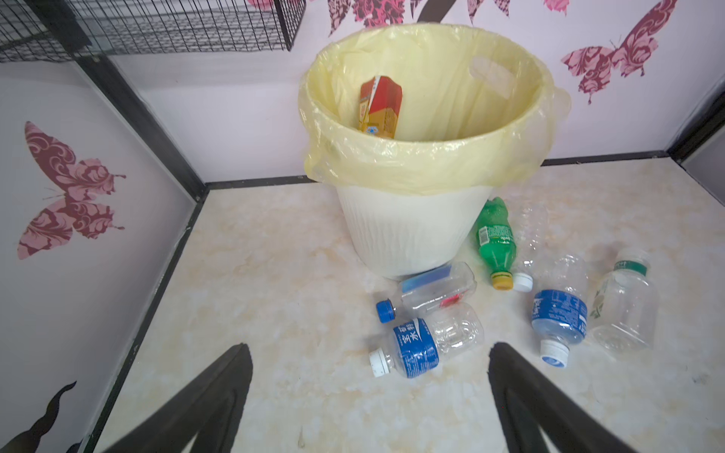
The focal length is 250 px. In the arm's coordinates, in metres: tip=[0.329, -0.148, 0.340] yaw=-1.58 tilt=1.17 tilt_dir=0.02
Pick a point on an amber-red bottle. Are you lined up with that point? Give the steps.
Amber-red bottle: at (378, 108)
Going straight down, the gripper lands at: (381, 421)
Offset right in the image ≈ 0.017 m
Offset up in the image ≈ 0.326 m
Image right, in the arm's axes = (cos(yaw), sin(yaw)) = (cos(-1.58), sin(-1.58)) = (-0.009, -1.000)
Image up, in the arm's axes = (-sin(yaw), cos(yaw)) = (1.000, -0.009)
Move = offset right × image right + offset up × image up = 0.017 × (-0.009, -1.000) + 0.326 × (1.000, -0.009) = (0.326, -0.020) m
Target = tip + move = (0.329, -0.148) + (0.326, -0.020) = (0.655, -0.168) m
Length of the move = √(0.326² + (-0.020)²) = 0.327 m
Lined up (within 0.02 m)? 0.327 ≥ 0.02, so no
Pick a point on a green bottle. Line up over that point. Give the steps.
Green bottle: at (495, 239)
Going straight down, the gripper lands at: (381, 421)
Offset right in the image ≈ 0.206 m
Offset up in the image ≈ 0.225 m
Image right, in the arm's axes = (cos(yaw), sin(yaw)) = (cos(-1.58), sin(-1.58)) = (-0.009, -1.000)
Image up, in the arm's axes = (-sin(yaw), cos(yaw)) = (1.000, -0.009)
Move = offset right × image right + offset up × image up = 0.206 × (-0.009, -1.000) + 0.225 × (1.000, -0.009) = (0.223, -0.208) m
Target = tip + move = (0.329, -0.148) + (0.223, -0.208) = (0.552, -0.356) m
Length of the move = √(0.223² + (-0.208)²) = 0.305 m
Already lined up (within 0.02 m)? 0.305 ≥ 0.02, so no
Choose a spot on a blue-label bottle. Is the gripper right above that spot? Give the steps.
Blue-label bottle: at (424, 344)
Going straight down, the gripper lands at: (381, 421)
Offset right in the image ≈ 0.061 m
Offset up in the image ≈ 0.073 m
Image right, in the arm's axes = (cos(yaw), sin(yaw)) = (cos(-1.58), sin(-1.58)) = (-0.009, -1.000)
Image up, in the arm's axes = (-sin(yaw), cos(yaw)) = (1.000, -0.009)
Move = offset right × image right + offset up × image up = 0.061 × (-0.009, -1.000) + 0.073 × (1.000, -0.009) = (0.072, -0.062) m
Target = tip + move = (0.329, -0.148) + (0.072, -0.062) = (0.401, -0.210) m
Length of the move = √(0.072² + (-0.062)²) = 0.095 m
Lined up (within 0.02 m)? 0.095 ≥ 0.02, so no
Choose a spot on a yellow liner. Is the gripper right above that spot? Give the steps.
Yellow liner: at (431, 168)
Going straight down, the gripper lands at: (381, 421)
Offset right in the image ≈ 0.057 m
Offset up in the image ≈ 0.151 m
Image right, in the arm's axes = (cos(yaw), sin(yaw)) = (cos(-1.58), sin(-1.58)) = (-0.009, -1.000)
Image up, in the arm's axes = (-sin(yaw), cos(yaw)) = (1.000, -0.009)
Move = offset right × image right + offset up × image up = 0.057 × (-0.009, -1.000) + 0.151 × (1.000, -0.009) = (0.150, -0.058) m
Target = tip + move = (0.329, -0.148) + (0.150, -0.058) = (0.479, -0.206) m
Length of the move = √(0.150² + (-0.058)²) = 0.161 m
Lined up (within 0.02 m)? 0.161 ≥ 0.02, so no
